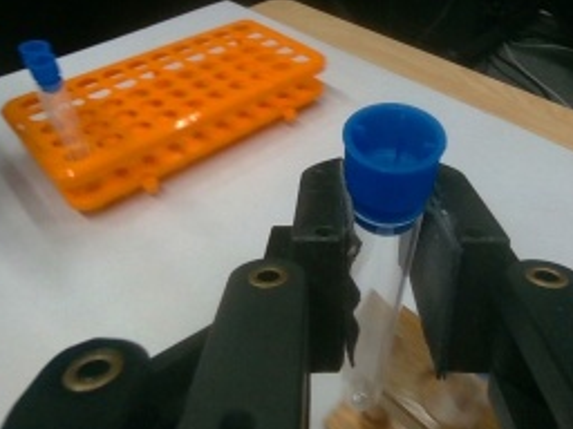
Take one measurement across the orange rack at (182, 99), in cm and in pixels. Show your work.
Actual size ≈ 23.7 cm
Edge pixels: (36, 161), (323, 61)
Size in the image = √((323 − 36)² + (161 − 61)²) = 304 px
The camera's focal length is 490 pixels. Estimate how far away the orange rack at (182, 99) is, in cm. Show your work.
Depth = focal length × actual size / size in the image = 490 × 23.7 / 304 = 38.2 cm
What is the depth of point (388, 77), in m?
0.503
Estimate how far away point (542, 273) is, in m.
0.070
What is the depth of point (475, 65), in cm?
180.6
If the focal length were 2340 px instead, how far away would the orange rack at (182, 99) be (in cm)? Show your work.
Depth = focal length × actual size / size in the image = 2340 × 23.7 / 304 = 182.4 cm
